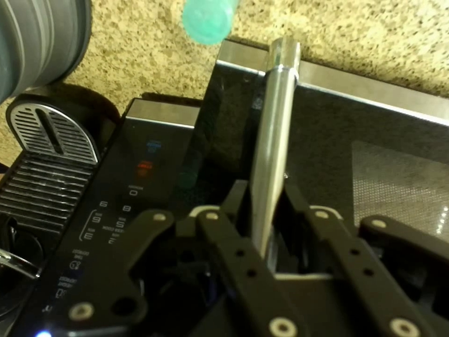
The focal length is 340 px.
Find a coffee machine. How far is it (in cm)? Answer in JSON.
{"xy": [39, 186], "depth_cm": 36.2}
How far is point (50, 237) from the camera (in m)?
0.33
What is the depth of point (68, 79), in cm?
36.2
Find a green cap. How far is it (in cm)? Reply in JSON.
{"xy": [208, 19], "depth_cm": 15.3}
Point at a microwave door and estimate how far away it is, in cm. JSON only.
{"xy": [319, 112], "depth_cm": 21.4}
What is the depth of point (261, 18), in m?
0.26
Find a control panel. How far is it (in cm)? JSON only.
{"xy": [132, 186], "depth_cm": 26.6}
